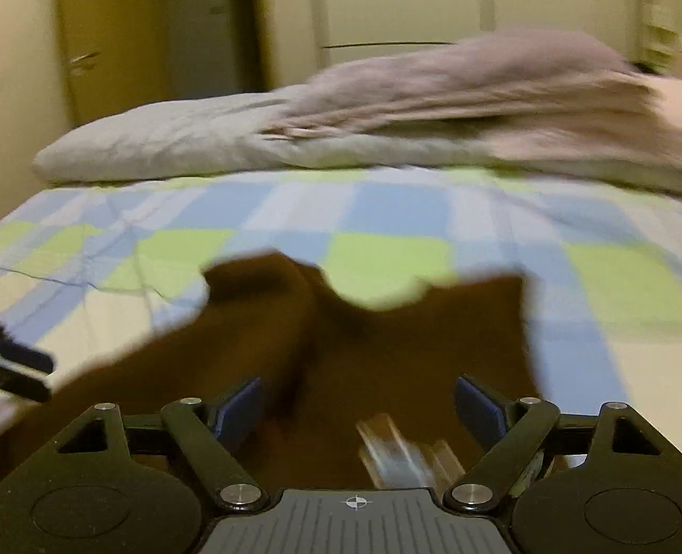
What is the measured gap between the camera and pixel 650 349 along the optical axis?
25.8 centimetres

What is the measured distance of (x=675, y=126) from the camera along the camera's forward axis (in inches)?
17.40

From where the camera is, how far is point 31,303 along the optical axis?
15.27 inches

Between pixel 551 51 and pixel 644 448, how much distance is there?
2.189 feet

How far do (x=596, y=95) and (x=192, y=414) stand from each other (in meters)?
0.690

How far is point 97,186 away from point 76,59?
143.7cm

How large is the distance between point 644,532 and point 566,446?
0.142 feet

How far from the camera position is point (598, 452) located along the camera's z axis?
0.196ft

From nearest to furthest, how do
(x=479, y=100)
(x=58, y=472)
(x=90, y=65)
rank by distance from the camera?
(x=58, y=472) < (x=479, y=100) < (x=90, y=65)

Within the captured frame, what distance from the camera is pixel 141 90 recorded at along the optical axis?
1.976m

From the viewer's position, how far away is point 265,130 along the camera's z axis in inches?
27.57

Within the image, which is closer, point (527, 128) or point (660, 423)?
point (660, 423)

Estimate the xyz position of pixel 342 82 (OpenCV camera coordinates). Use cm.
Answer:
(0.1, -36.9, 68.7)

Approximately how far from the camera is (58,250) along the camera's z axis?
1.681 feet

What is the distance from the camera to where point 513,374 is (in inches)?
9.98

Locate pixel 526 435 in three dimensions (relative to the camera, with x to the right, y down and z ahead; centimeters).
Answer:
(4.0, 3.4, 7.4)

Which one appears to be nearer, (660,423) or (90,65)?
(660,423)

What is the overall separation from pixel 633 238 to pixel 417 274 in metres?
0.315

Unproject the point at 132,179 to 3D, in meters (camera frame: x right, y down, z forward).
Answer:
(-0.447, -0.211, 0.747)

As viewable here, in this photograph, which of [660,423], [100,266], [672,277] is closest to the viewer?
[660,423]

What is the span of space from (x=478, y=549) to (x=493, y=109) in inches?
26.85

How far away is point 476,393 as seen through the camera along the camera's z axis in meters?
0.107

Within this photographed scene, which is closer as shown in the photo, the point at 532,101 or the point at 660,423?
the point at 660,423
